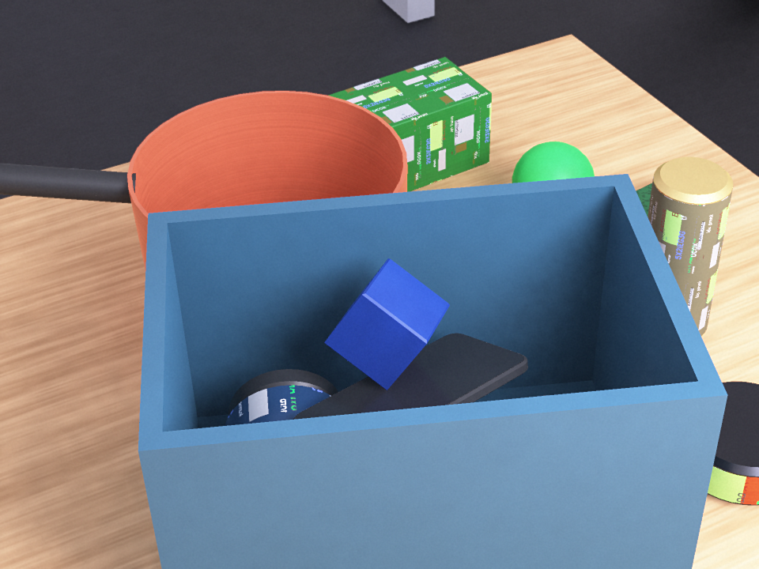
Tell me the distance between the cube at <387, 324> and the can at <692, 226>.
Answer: 239 mm
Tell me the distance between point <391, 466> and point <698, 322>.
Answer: 348 mm
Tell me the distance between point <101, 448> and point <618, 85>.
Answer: 614 mm
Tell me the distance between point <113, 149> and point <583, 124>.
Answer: 1438 mm
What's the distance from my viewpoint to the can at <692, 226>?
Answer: 880 mm
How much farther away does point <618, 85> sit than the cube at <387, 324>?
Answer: 459 mm
